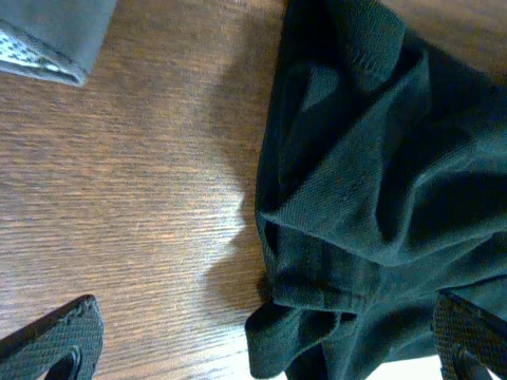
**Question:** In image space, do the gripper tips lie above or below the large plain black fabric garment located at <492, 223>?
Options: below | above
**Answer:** below

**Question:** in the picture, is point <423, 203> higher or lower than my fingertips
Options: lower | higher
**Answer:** higher

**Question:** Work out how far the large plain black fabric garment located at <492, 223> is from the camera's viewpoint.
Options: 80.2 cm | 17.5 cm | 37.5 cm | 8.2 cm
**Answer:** 17.5 cm

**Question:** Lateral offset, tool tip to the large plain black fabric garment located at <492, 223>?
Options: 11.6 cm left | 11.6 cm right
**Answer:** 11.6 cm right

